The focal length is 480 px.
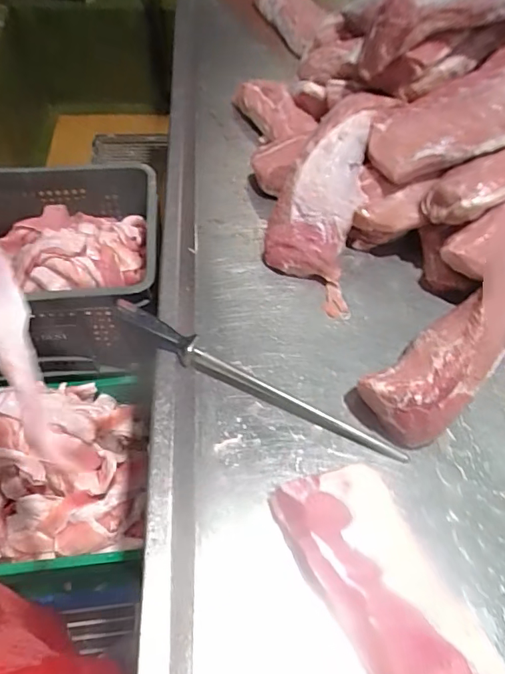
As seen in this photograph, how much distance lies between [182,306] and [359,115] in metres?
0.437

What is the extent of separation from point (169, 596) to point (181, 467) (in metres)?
0.135

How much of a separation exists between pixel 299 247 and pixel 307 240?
2.0 cm

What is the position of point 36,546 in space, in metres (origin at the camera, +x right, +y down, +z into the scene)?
(-0.423, 0.410, 0.946)

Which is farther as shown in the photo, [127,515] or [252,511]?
[127,515]

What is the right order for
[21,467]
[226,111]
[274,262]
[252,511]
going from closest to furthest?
[252,511] → [274,262] → [21,467] → [226,111]

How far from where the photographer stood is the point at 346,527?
498 millimetres

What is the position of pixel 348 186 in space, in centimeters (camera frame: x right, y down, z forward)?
(15.4, -24.2, 77.6)

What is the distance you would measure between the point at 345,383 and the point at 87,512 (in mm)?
593

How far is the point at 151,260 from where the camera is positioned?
1033mm

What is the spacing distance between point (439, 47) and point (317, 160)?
0.364 meters

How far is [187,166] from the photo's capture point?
0.944 meters

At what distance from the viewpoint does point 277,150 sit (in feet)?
3.046

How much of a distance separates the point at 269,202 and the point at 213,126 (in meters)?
0.352

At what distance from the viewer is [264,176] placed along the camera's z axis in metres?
0.914

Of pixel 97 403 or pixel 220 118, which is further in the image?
pixel 220 118

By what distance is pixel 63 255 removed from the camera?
36.22 inches

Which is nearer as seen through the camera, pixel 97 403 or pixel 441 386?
pixel 441 386

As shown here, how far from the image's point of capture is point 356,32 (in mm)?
1178

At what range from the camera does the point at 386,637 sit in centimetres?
44.3

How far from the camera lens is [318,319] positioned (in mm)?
736

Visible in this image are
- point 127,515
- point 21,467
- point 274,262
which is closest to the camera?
point 274,262

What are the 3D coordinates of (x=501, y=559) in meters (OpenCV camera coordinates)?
(0.276, 0.246, 0.535)
